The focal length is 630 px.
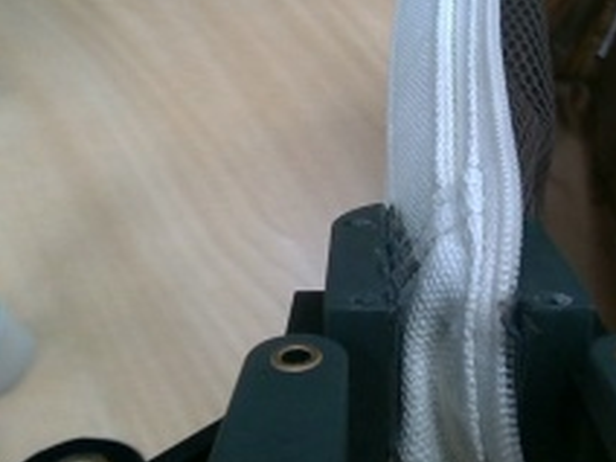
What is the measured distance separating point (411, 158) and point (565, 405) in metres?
0.041

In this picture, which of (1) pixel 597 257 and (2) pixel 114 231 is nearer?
(1) pixel 597 257

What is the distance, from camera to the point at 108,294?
0.721 feet

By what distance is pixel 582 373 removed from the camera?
71 millimetres

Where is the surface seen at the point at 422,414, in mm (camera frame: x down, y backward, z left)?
(23, -80, -15)

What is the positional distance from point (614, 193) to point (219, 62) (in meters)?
0.176

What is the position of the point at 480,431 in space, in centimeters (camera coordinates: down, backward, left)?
(2.5, -7.6, -2.1)

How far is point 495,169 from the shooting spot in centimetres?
8.8

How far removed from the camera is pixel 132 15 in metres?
0.312

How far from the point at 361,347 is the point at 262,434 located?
21 millimetres

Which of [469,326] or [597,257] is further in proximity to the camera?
[597,257]

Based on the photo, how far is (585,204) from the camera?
21.2cm

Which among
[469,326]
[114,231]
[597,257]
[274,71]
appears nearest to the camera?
[469,326]

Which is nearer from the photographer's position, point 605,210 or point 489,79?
point 489,79

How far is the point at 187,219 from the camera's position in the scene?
235mm

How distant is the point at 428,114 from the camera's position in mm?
93

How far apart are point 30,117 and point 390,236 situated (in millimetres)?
227

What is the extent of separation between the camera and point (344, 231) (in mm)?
95

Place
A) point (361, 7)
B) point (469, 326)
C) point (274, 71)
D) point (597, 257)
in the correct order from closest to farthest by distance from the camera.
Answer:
point (469, 326) → point (597, 257) → point (274, 71) → point (361, 7)

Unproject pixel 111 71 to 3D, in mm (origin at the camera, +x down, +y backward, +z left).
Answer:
(-71, -288, 85)

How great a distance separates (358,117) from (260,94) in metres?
0.044

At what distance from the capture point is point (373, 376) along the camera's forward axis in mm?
78

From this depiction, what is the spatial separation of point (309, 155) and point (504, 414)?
182 millimetres
